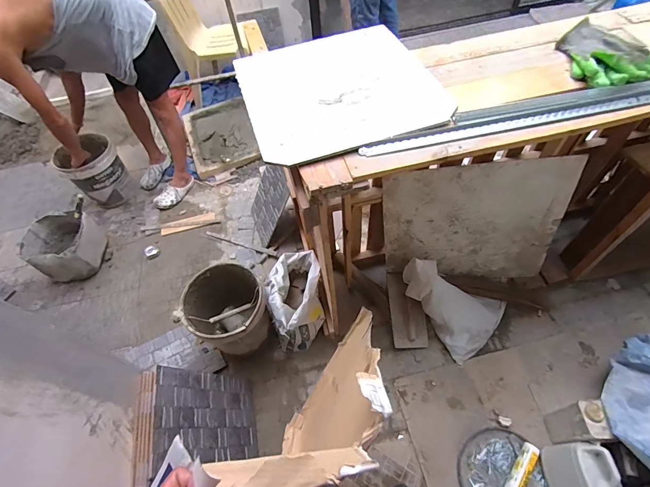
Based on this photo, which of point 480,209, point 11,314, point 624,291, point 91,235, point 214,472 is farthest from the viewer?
point 91,235

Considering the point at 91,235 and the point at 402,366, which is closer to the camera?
the point at 402,366

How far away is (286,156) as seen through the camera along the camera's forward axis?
70.0cm

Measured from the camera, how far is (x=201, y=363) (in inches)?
54.58

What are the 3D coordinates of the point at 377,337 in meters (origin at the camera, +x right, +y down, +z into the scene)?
(0.221, 0.394, 1.421)

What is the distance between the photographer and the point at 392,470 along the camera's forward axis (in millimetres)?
1176

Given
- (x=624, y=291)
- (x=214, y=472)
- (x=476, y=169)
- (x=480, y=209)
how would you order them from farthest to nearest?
(x=624, y=291), (x=480, y=209), (x=476, y=169), (x=214, y=472)

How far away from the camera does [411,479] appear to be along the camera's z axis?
115.2 cm

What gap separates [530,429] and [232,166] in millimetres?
1883

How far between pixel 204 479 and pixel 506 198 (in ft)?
3.939

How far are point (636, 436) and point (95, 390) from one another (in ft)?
4.558

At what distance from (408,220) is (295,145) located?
2.308ft

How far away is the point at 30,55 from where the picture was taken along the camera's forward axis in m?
1.243

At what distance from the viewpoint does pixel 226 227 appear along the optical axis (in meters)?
1.805

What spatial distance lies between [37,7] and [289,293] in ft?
4.386

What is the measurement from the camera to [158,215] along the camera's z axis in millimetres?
1869

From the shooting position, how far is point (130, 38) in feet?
4.418

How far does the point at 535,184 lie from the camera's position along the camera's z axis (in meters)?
1.138

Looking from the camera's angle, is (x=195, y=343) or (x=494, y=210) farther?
(x=195, y=343)

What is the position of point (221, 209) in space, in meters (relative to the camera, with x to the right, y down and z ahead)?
(-0.571, -0.188, 1.877)

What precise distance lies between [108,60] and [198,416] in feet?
4.738

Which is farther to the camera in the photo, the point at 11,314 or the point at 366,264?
the point at 366,264

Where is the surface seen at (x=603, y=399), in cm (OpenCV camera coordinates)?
(83.7, 47.0, 100.8)
